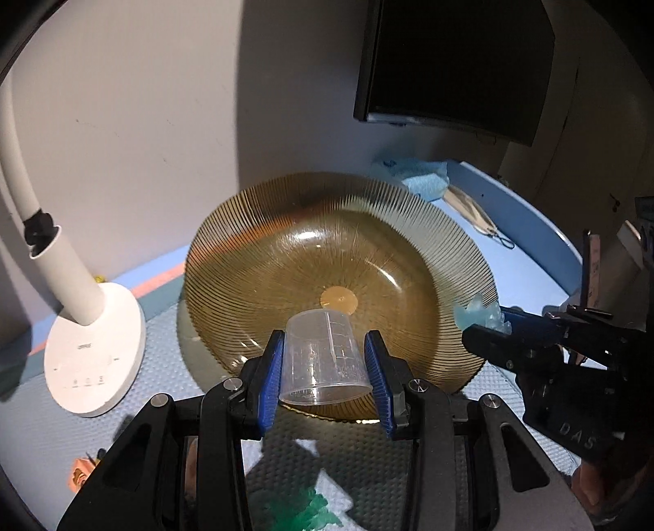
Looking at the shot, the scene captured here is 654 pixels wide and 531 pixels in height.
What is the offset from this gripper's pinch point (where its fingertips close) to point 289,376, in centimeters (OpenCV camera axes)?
(-1.4, 0.7, -3.6)

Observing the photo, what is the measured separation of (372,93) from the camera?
0.188m

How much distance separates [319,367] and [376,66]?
0.242 metres

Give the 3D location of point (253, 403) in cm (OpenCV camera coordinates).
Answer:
(-2.3, 4.2, 7.0)

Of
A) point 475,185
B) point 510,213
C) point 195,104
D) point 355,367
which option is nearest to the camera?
point 355,367

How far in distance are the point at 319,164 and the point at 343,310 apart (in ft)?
0.739

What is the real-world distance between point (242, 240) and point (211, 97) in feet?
0.533

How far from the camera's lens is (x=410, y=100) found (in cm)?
21.6

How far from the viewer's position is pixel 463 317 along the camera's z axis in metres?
0.139

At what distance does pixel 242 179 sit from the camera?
290mm

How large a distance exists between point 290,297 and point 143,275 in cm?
19.0

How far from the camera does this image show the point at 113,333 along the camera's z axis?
0.174 meters

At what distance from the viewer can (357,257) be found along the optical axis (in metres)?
0.298

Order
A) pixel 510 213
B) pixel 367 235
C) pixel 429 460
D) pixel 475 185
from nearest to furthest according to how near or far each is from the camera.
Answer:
pixel 429 460
pixel 367 235
pixel 510 213
pixel 475 185

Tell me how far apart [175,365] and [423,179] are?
44.7 centimetres

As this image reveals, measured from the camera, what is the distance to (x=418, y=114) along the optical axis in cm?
23.6

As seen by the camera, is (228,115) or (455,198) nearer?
(228,115)

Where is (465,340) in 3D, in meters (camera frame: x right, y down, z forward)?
(0.084, 0.040, 0.129)

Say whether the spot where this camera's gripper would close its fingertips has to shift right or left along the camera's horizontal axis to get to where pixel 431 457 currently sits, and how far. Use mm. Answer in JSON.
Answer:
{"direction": "right", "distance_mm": 27}

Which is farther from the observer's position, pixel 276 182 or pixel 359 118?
pixel 276 182

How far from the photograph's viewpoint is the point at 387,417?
0.070m

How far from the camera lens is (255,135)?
0.849 feet

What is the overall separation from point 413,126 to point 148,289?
1.672ft

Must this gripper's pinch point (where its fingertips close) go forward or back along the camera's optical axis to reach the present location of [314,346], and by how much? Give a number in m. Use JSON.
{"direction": "back", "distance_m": 0.030}

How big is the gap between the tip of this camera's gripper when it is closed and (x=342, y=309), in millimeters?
117

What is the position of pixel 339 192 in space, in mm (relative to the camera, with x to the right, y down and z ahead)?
(19, -103, 309)

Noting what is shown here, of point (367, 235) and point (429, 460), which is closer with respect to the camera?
point (429, 460)
